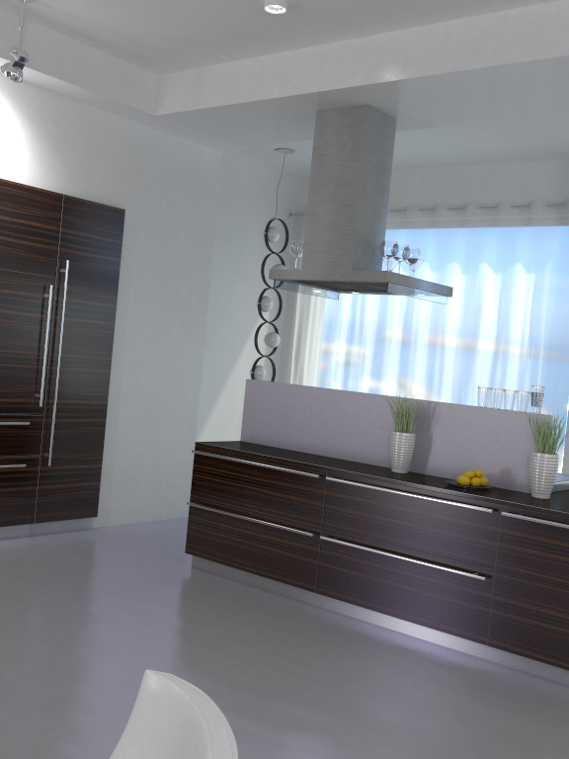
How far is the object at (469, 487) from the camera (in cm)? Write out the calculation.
Endpoints: (446, 484), (488, 490)
True size ~ 24.1 cm
Size in pixels = sqrt((488 - 446)**2 + (490 - 484)**2) = 42 px
Focal length ~ 880 px
Depth = focal length * true size / size in pixels = 880 * 24.1 / 42 = 505.0 cm
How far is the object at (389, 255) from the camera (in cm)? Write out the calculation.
Endpoints: (386, 241), (389, 271)
True size ~ 20.3 cm
Size in pixels = sqrt((389 - 386)**2 + (271 - 241)**2) = 30 px
Depth = focal length * true size / size in pixels = 880 * 20.3 / 30 = 595.5 cm
